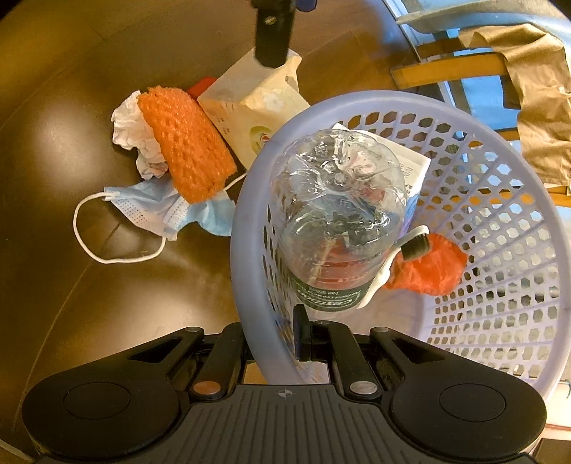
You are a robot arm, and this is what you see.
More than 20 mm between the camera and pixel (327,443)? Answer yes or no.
Yes.
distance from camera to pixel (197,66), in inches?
I'd say 7.9 in.
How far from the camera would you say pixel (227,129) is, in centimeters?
I'd estimate 16.0 cm.
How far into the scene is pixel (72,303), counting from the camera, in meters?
Estimated at 0.151 m.
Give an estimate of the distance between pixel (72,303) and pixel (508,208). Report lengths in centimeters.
roughly 33.4 cm
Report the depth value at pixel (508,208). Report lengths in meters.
The depth is 0.141 m.
